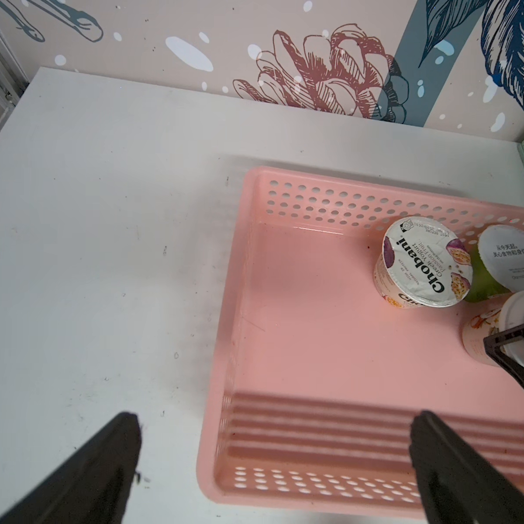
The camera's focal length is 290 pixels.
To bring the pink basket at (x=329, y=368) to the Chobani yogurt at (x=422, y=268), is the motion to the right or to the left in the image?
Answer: right
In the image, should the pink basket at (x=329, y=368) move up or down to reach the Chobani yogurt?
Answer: up
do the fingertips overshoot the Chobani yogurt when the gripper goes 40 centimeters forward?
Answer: yes
